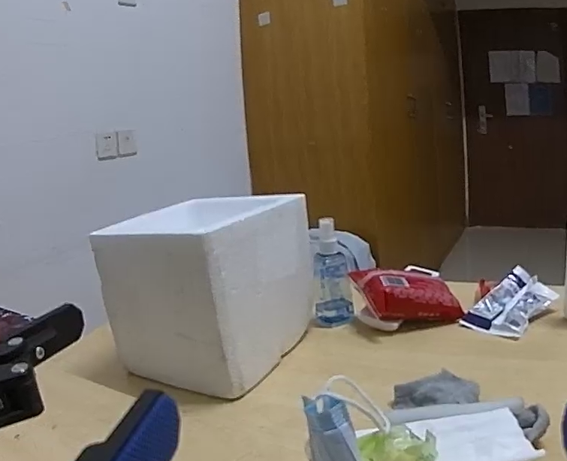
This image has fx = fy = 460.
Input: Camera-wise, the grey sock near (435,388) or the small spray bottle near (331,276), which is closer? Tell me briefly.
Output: The grey sock is nearer.
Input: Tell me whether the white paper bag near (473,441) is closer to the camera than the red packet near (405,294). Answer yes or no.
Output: Yes
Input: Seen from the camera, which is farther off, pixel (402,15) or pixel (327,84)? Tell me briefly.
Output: I'd go with pixel (402,15).
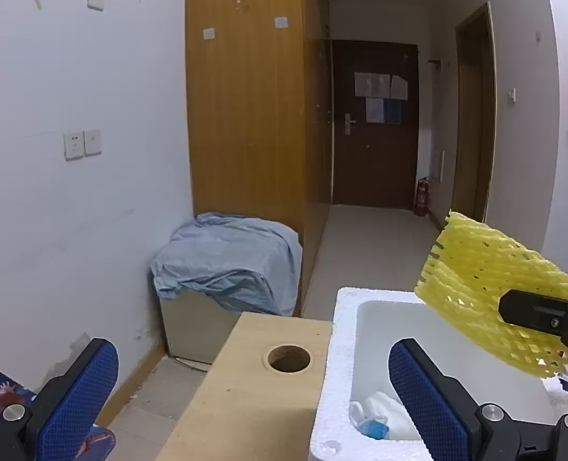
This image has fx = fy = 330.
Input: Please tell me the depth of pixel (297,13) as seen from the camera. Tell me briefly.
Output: Roughly 1.3 m.
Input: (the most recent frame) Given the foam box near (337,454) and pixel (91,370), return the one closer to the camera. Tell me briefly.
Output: Pretty sure it's pixel (91,370).
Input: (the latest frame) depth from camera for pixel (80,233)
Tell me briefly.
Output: Somewhere near 0.9 m.
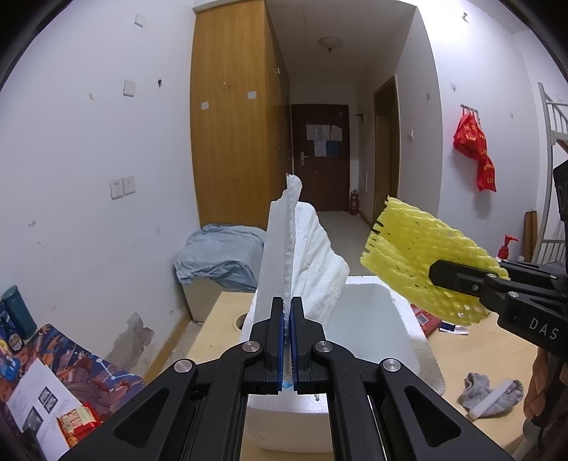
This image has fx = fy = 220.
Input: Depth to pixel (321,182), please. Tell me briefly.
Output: Approximately 3.9 m.
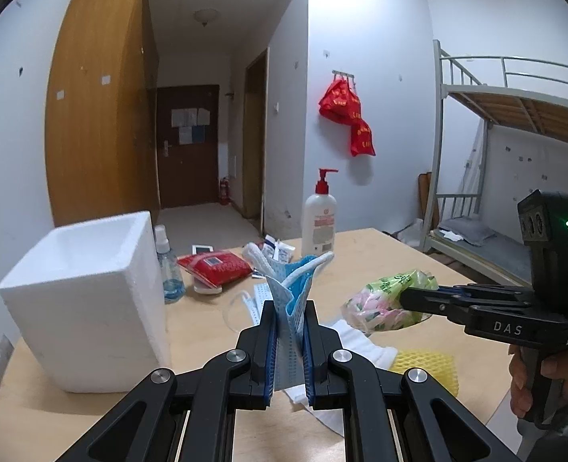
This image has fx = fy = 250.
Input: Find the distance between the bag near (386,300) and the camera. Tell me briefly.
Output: Estimated at 0.2 m.
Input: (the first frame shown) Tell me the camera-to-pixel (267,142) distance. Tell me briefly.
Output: About 2.0 m.
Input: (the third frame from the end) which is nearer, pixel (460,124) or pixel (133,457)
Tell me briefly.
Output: The closer one is pixel (133,457).
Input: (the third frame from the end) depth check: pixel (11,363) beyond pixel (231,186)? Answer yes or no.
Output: No
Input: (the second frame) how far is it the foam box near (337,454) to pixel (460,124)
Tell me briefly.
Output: About 3.1 m apart.
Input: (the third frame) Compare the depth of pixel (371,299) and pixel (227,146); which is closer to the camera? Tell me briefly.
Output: Looks like pixel (371,299).
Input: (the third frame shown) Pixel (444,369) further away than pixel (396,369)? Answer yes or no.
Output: Yes
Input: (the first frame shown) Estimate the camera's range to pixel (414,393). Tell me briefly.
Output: Its depth is about 0.4 m.
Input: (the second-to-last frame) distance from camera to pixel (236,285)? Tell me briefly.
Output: Pixel (236,285) sits about 1.3 m away.
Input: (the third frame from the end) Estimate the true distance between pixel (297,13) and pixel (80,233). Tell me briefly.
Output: Straight line: 1.3 m.
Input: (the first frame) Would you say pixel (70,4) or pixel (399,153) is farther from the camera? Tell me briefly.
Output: That's pixel (399,153).
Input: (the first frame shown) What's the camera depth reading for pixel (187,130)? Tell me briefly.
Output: It's 1.7 m away.
